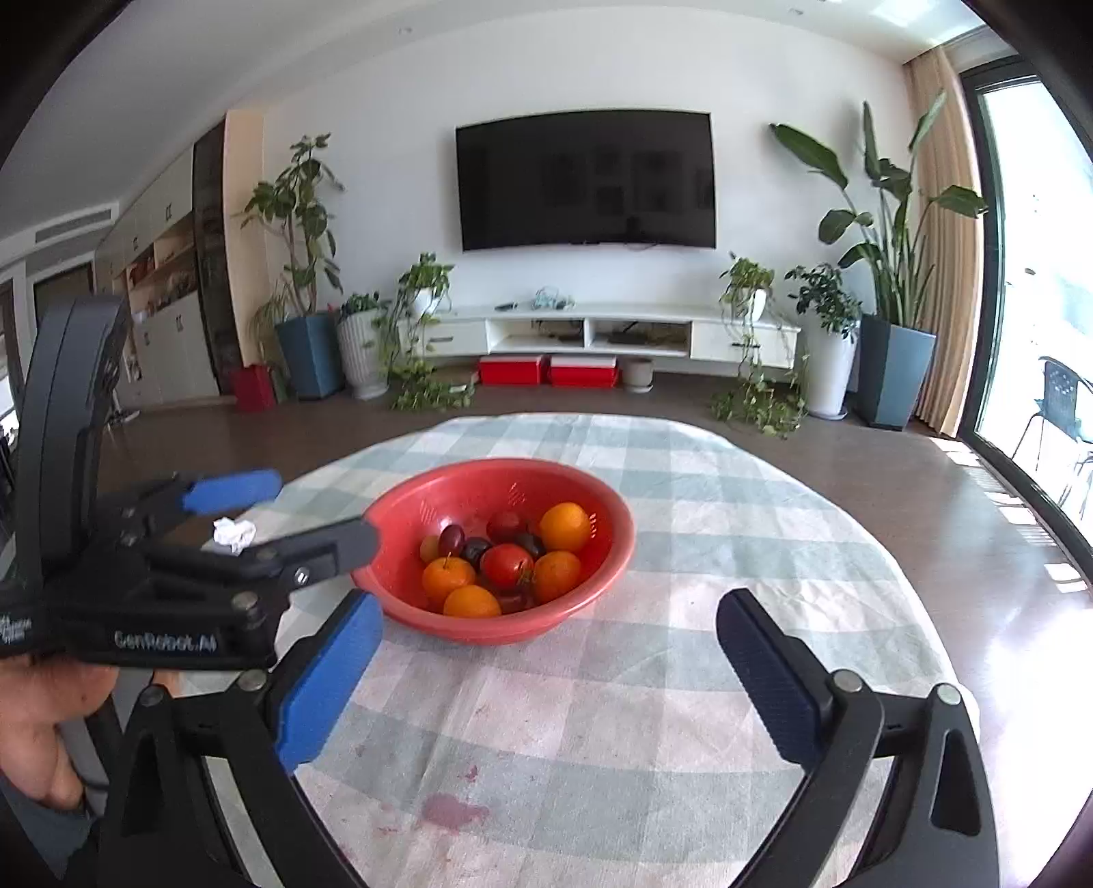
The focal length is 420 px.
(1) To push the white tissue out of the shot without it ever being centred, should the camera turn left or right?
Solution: right
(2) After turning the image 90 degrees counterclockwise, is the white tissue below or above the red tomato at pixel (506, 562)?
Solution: below
